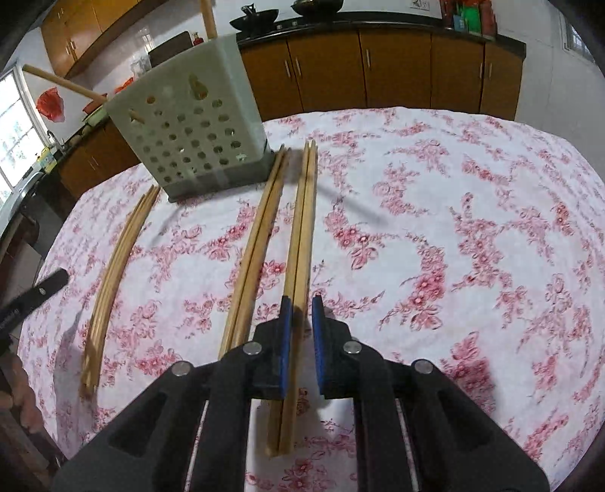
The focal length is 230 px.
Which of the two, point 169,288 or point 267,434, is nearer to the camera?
point 267,434

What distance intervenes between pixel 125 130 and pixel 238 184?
0.447 feet

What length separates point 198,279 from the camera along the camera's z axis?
0.167 m

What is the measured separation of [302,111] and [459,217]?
1341mm

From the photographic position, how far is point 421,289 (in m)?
0.128

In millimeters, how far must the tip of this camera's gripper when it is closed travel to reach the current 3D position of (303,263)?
34

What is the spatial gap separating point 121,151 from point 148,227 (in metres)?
1.892

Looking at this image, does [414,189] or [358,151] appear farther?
[358,151]

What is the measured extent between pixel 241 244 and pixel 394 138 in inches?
8.03

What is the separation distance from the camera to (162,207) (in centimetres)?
24.0

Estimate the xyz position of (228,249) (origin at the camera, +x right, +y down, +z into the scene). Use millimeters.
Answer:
(-57, 2, 178)

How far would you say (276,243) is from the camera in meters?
0.172

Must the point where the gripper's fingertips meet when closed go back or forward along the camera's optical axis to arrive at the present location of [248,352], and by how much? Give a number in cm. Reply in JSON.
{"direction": "back", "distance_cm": 5.3}

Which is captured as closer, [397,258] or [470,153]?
[397,258]

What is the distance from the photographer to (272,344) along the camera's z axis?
8.3 centimetres

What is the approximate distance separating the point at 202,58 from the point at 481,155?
29.3 centimetres

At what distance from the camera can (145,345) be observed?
0.140 metres

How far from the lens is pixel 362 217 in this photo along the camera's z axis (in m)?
0.171

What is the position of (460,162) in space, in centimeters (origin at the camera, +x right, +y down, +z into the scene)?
(16.8, -8.9, 19.1)

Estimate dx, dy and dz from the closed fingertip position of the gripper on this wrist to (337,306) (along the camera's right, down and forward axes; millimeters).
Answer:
(21, -1, 5)

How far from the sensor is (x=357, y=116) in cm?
27.3

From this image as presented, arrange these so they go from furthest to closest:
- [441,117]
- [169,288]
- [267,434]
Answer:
1. [441,117]
2. [169,288]
3. [267,434]

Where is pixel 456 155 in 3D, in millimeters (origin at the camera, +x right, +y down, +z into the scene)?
(172, -101, 199)

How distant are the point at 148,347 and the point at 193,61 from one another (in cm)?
21.8

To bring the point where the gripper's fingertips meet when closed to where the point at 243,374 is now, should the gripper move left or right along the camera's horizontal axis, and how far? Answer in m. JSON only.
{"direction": "left", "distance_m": 0.020}

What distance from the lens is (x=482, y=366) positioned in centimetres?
8.9

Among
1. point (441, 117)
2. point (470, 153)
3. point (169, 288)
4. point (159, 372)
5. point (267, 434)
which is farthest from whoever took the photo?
point (441, 117)
